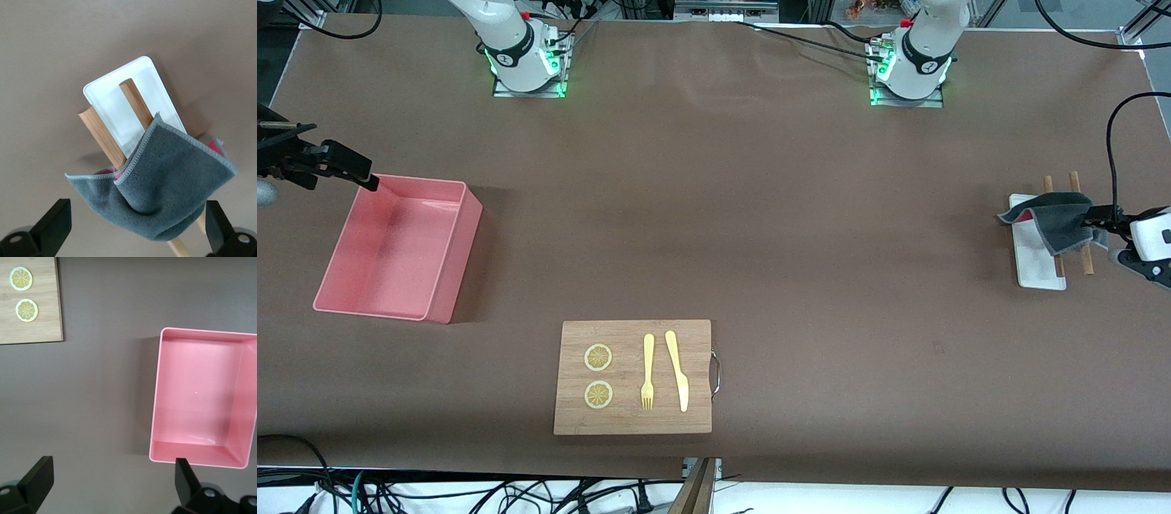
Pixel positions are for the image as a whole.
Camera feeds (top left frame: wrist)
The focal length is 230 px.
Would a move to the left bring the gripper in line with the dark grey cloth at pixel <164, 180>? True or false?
false

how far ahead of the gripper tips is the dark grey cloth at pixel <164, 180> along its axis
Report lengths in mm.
84 mm

